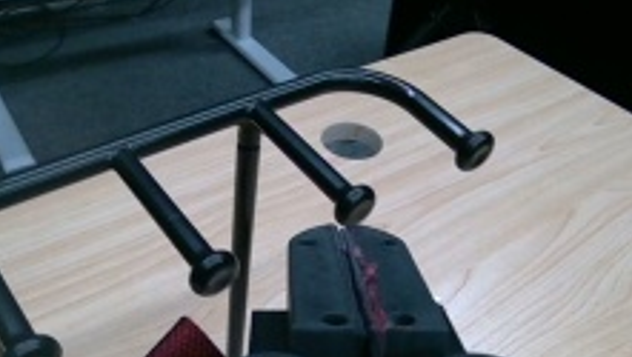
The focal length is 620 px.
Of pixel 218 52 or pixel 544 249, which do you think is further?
pixel 218 52

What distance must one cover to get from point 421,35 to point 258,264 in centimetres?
131.0

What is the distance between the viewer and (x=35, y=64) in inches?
67.87

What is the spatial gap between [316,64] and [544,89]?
1.331 metres

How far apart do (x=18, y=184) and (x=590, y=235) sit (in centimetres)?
40.1

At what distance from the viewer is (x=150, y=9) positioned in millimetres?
2032

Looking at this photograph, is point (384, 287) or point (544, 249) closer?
point (384, 287)

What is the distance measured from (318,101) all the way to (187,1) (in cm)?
169.6

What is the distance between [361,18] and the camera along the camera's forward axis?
7.029 feet

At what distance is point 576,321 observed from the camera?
1.264 ft

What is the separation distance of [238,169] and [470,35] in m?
0.514

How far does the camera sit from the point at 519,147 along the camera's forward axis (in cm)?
52.3

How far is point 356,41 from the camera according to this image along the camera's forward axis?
202.2 cm

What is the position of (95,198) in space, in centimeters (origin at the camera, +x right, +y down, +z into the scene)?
(-15.3, 1.4, 42.3)

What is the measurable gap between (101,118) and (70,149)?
140 millimetres

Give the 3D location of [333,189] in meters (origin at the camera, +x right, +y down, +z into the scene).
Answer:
(0.004, 0.003, 0.165)

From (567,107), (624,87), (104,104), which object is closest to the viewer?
(567,107)

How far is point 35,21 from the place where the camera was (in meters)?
1.906

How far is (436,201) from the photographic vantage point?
0.459m

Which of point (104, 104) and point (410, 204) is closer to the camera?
point (410, 204)

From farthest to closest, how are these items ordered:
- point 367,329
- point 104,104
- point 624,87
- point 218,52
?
point 218,52 → point 104,104 → point 624,87 → point 367,329

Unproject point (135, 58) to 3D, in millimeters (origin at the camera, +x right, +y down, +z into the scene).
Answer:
(-521, -343, 1804)

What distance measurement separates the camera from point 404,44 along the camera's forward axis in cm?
167.1
